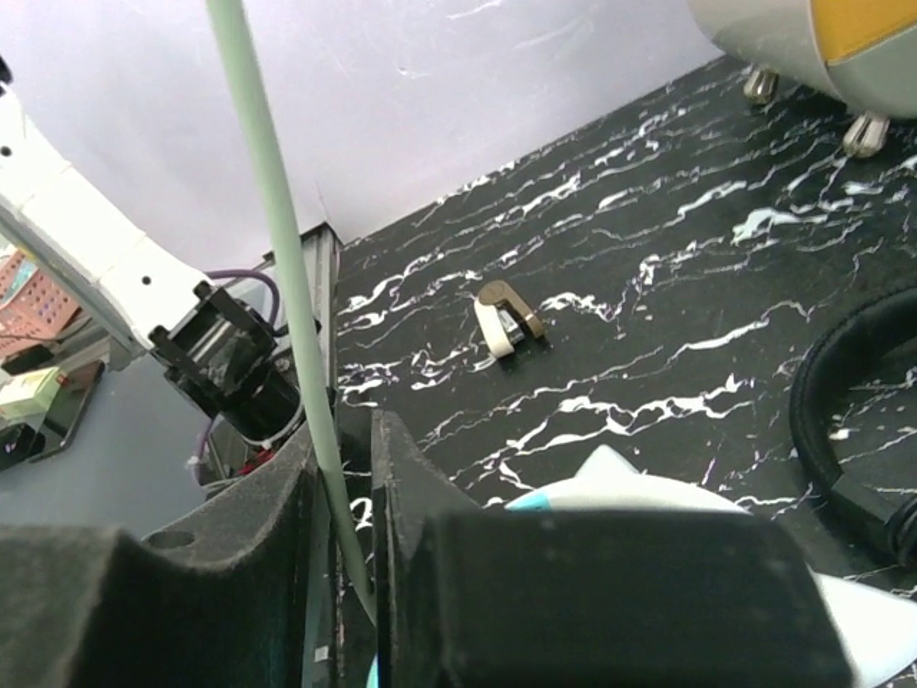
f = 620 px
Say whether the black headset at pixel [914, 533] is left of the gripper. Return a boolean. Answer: false
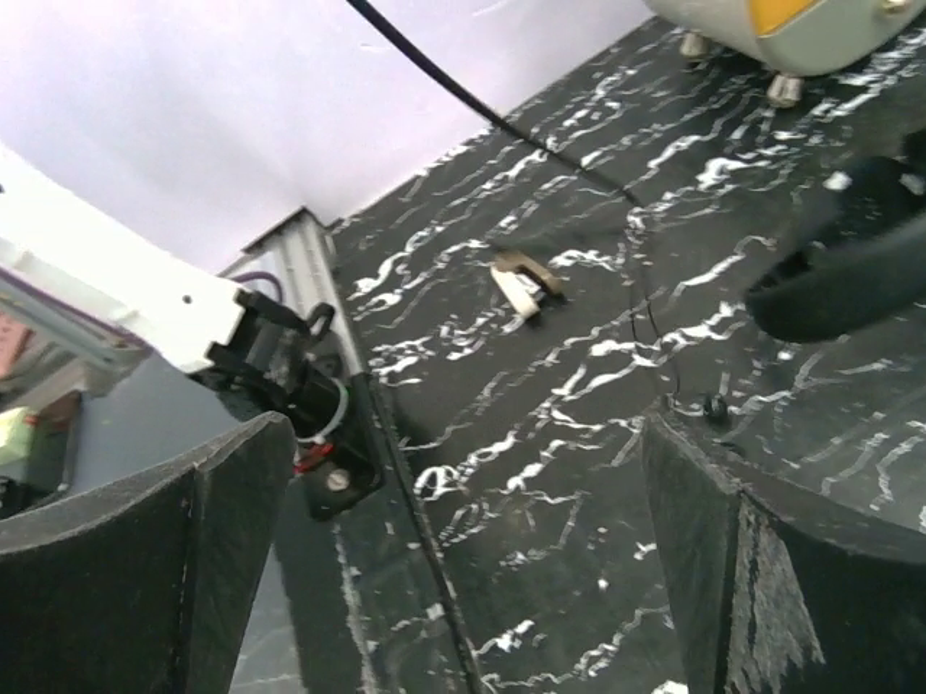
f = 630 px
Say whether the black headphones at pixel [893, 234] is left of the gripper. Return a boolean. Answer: false
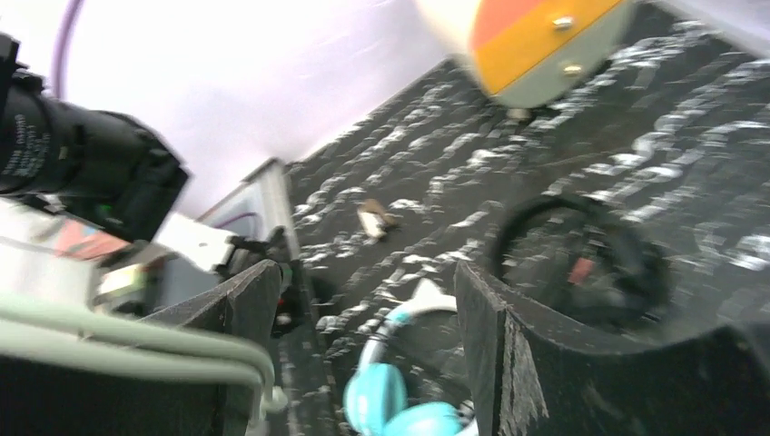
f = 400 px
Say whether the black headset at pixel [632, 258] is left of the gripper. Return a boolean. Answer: false
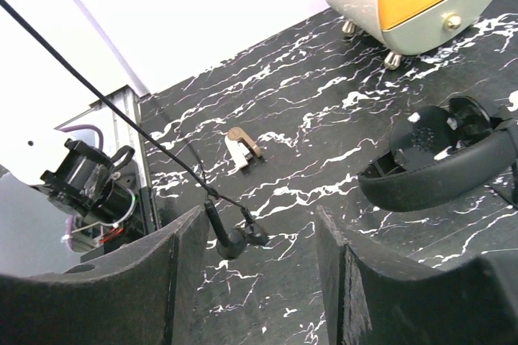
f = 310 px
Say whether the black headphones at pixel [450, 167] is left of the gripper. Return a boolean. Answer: false
